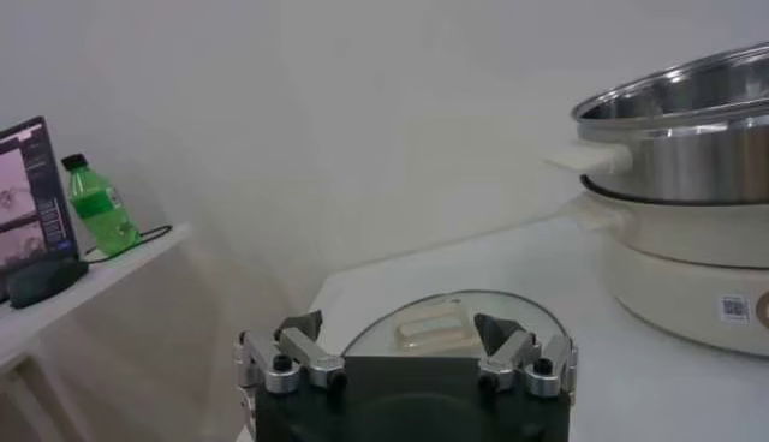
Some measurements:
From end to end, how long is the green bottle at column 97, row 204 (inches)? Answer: 6.6 inches.
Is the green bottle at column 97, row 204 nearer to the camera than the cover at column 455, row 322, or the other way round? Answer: The cover.
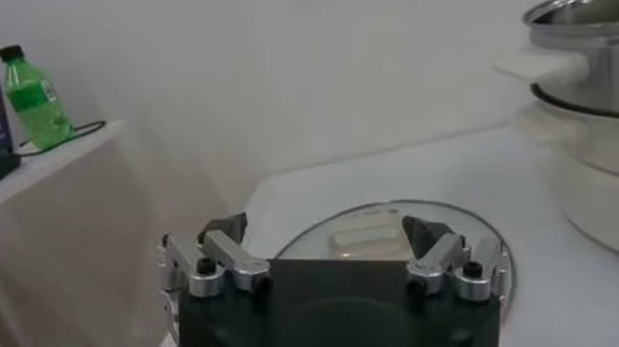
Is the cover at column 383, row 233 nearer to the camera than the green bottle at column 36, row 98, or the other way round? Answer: The cover.
